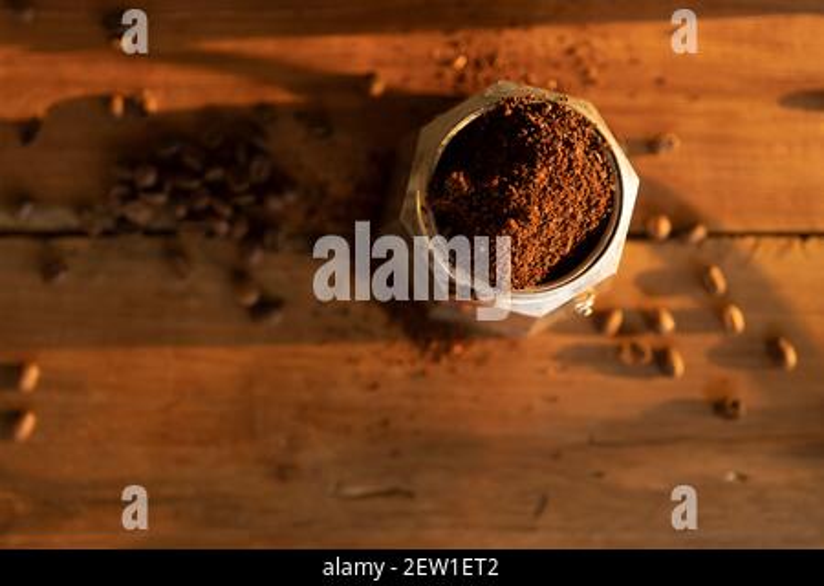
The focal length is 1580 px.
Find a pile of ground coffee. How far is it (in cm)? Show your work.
Pixel: (528, 185)
Edge pixels: (449, 141), (605, 229)
Span in pixels = sqrt((605 - 449)^2 + (229 - 141)^2) = 179 px
Physical span: about 5.8 cm
Distance = focal length * physical span / span in pixels = 1580 * 5.8 / 179 = 51.2 cm
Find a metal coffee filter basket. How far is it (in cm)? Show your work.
Pixel: (575, 277)
Edge pixels: (423, 127), (614, 273)
Span in pixels = sqrt((614 - 423)^2 + (273 - 127)^2) = 240 px
Physical span: about 7.9 cm
Distance = focal length * physical span / span in pixels = 1580 * 7.9 / 240 = 52.0 cm
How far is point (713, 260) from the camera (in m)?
0.60
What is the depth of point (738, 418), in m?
0.61
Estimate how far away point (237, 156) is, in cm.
58.9
